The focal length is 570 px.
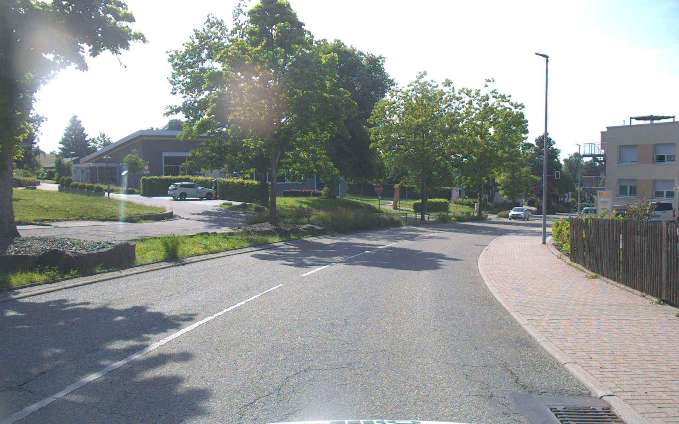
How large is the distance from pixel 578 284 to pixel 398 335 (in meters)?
6.00

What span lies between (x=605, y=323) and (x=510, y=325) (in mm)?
1242

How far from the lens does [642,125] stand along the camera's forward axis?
5004cm

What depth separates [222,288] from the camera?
1090cm

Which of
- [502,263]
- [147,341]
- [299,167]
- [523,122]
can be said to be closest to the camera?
[147,341]

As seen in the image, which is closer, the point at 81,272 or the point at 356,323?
the point at 356,323

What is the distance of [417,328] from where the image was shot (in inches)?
295

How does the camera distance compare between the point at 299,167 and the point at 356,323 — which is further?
the point at 299,167

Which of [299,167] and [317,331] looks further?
[299,167]

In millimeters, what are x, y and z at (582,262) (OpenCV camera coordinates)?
(6208, 1343, 14894)

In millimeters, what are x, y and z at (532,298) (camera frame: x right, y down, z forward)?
(3246, 1485, 9896)

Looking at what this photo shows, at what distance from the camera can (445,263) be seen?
1653 centimetres

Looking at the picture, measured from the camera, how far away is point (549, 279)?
12445mm

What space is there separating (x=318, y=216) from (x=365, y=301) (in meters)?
21.3

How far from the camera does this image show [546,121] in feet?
78.9

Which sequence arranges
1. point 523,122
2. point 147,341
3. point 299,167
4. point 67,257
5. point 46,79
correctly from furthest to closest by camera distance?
point 523,122, point 299,167, point 46,79, point 67,257, point 147,341

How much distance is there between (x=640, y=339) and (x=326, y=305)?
14.9ft

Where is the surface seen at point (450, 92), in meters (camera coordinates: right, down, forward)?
(8.50, -8.91, 46.00)

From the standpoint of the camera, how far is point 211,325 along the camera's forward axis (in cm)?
741

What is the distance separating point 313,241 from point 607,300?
1593 centimetres

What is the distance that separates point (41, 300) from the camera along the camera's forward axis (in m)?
9.25

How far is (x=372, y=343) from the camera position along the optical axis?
667cm

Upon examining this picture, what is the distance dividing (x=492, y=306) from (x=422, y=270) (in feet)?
17.0
